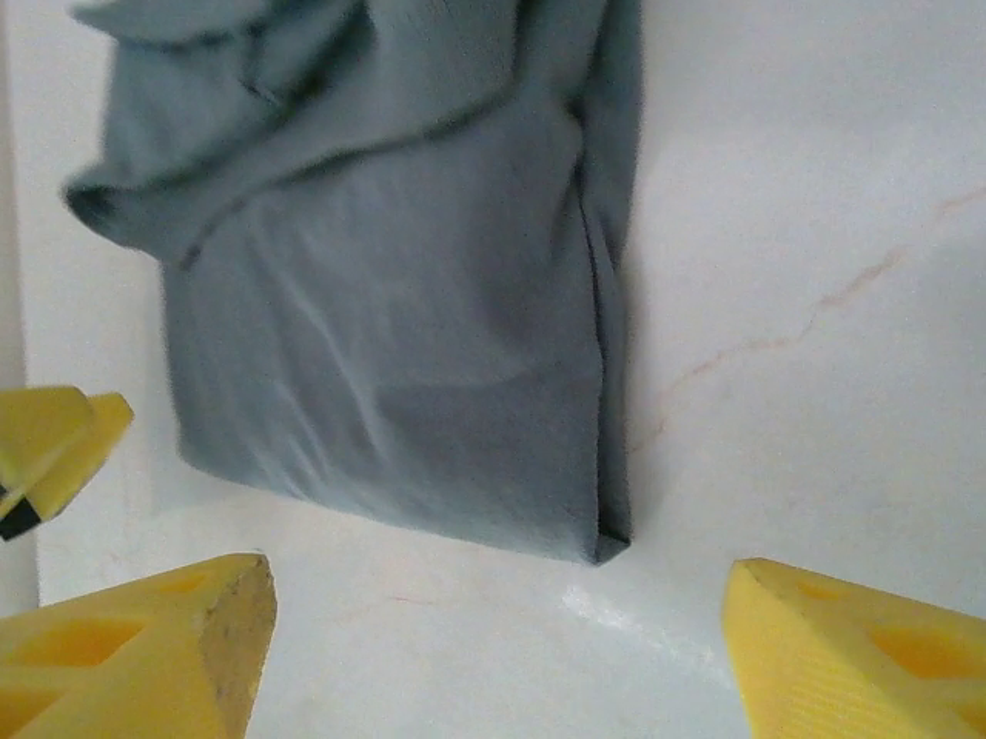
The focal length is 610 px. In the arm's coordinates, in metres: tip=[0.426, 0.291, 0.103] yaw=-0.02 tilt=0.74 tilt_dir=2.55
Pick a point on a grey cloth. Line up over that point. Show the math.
Grey cloth: pixel (375, 191)
Where the gripper would land: (689, 474)
Error right in the image ≈ -0.079 m
Error up in the image ≈ 0.075 m
Image right, in the arm's axes = (cos(yaw), sin(yaw)) = (cos(-0.02), sin(-0.02)) = (1.000, -0.020)
Image up, in the arm's axes = (-sin(yaw), cos(yaw)) = (0.020, 1.000)
Move = error right · image right + error up · image up = -0.079 · (1.000, -0.020) + 0.075 · (0.020, 1.000) = (-0.077, 0.077) m
New position = tip + move = (0.426, 0.291) + (-0.077, 0.077) = (0.349, 0.368) m
Length of the move = √((-0.077)² + 0.077²) = 0.109 m
Lined up before moving (within 0.02 m)? 0.109 ≥ 0.02, so no
